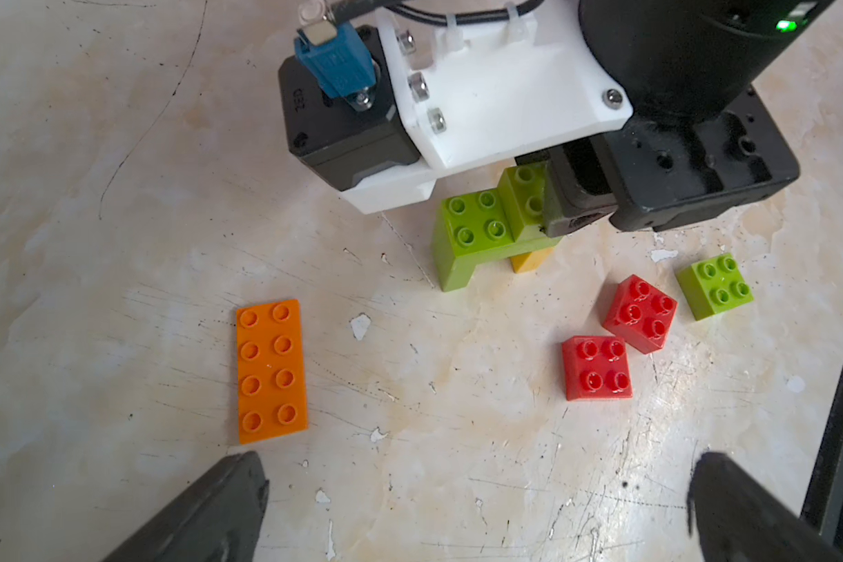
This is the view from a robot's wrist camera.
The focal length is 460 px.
Q: With a horizontal ruler's zero at the left edge of the photo, which has the larger reading, the lime brick located at 716,287 or the giraffe?
A: the lime brick
Q: Counting pixel columns from the left edge, does the lime brick located at 716,287 sit in a higher-numbered column than the giraffe?
A: yes
Q: Pushing the orange plate located at 272,369 rightward: does that bring it nearer the image centre?
A: yes
Q: Suppose the orange plate located at 272,369 moved straight down the image without any sideways drift. Would it end up in the right half of the frame?
A: no
